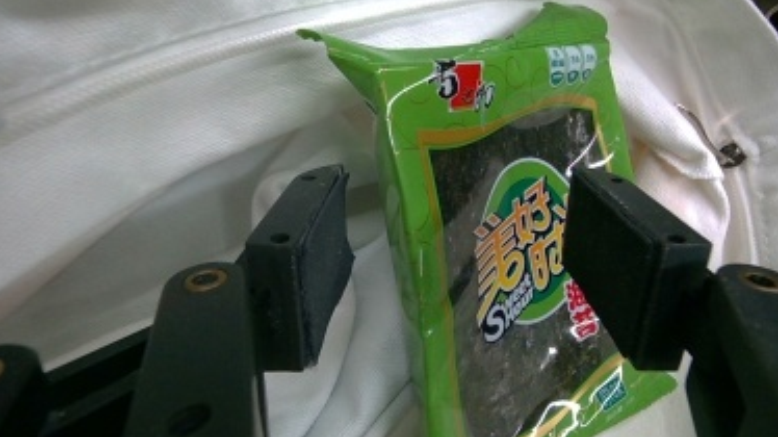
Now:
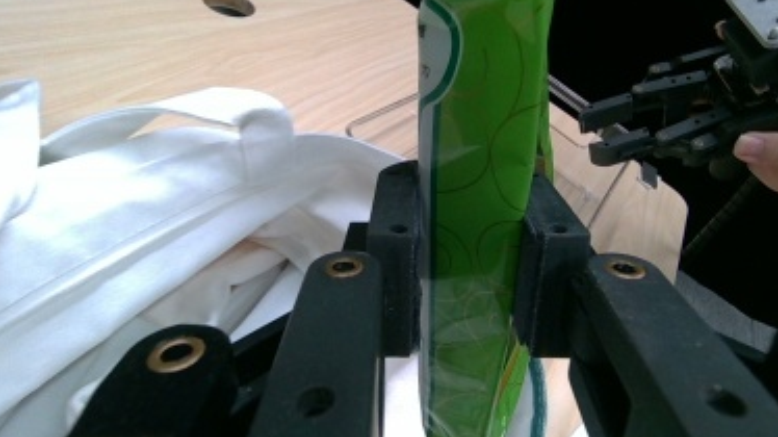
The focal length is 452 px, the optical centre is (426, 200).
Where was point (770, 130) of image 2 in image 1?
out of view
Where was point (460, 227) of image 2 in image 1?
moved
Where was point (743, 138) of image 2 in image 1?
out of view
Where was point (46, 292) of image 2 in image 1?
[284, 23]
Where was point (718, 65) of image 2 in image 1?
out of view
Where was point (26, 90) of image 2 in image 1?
out of view
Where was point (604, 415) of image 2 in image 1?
on the gripper
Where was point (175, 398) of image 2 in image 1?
on the gripper
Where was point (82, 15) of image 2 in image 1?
out of view
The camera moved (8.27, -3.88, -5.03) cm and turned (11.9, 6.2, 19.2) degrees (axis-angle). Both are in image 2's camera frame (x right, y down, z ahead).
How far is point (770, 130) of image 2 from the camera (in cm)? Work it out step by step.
In image 1: out of view, so can't triangulate
Depth by eye ~ 28.7 cm
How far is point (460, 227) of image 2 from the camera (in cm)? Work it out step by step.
In image 1: it moved, so can't triangulate
Depth by eye ~ 9.0 cm
